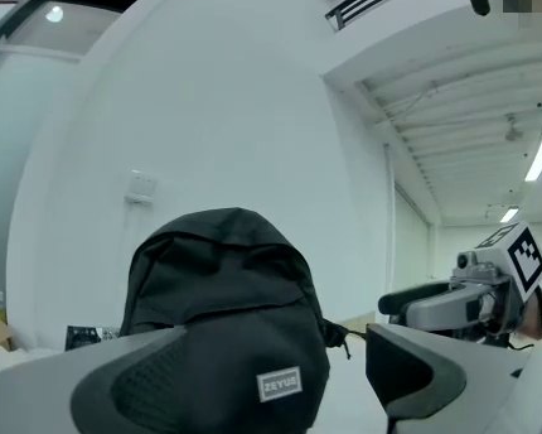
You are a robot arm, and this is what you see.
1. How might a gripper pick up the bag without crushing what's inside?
Lift it gently by its top.
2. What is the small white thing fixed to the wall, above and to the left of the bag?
It looks like a wall socket or switch plate.
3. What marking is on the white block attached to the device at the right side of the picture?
It has a black and white square marker pattern, like a printed tag.
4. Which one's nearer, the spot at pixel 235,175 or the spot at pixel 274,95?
The spot at pixel 235,175
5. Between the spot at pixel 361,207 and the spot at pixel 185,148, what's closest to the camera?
The spot at pixel 185,148
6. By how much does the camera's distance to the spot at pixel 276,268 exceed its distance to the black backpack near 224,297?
Approximately 4.9 centimeters
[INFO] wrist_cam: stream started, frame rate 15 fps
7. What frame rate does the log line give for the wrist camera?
The log line gives a frame rate of 15 fps.
